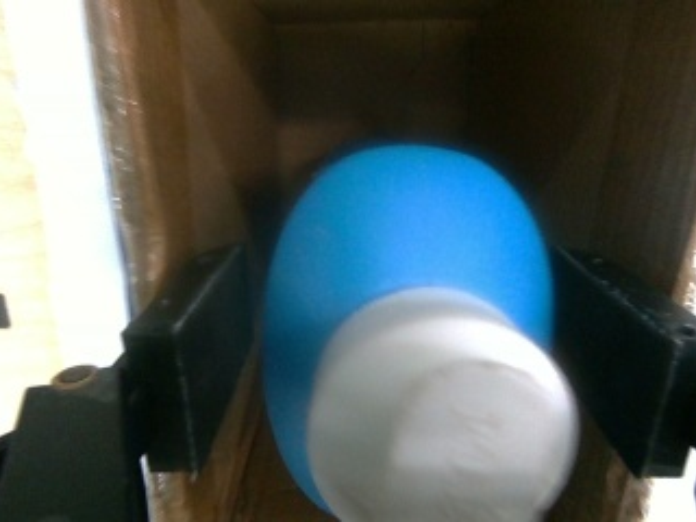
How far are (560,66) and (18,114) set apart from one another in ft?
0.846

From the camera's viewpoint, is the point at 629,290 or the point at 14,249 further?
the point at 14,249

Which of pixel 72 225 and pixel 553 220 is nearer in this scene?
pixel 553 220

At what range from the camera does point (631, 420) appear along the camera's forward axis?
72 mm

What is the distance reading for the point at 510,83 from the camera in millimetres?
174

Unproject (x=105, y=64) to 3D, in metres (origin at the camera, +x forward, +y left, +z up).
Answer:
(0.070, 0.036, 0.029)

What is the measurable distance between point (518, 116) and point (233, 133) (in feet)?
0.319

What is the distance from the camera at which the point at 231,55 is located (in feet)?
0.448

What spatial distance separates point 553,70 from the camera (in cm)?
13.6

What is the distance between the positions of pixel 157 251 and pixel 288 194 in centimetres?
17.3

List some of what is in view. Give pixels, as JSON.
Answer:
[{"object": "white cap", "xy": [412, 327]}]

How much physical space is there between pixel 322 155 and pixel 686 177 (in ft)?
0.573

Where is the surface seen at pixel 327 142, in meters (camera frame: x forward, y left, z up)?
(0.234, 0.010, 0.059)

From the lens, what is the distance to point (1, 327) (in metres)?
0.280

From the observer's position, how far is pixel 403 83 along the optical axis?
0.227 m

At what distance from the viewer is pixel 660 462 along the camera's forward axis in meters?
0.070

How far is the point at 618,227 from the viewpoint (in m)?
0.086

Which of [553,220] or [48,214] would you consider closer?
[553,220]
